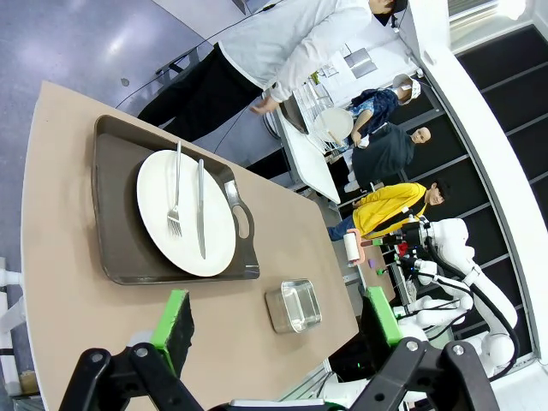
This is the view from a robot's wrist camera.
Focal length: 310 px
* **camera depth of point x=157, y=86 (cm):** 207
* **camera depth of point x=9, y=136 (cm):** 99
* **camera depth of point x=98, y=62 (cm):** 160
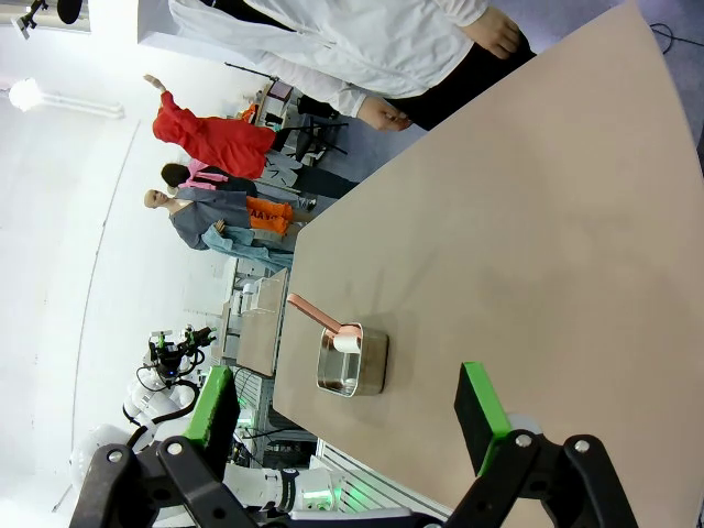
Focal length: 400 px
* **camera depth of point x=187, y=266 (cm):** 465
* **camera depth of point x=604, y=92 (cm):** 35
* **camera depth of point x=626, y=322 (cm):** 30
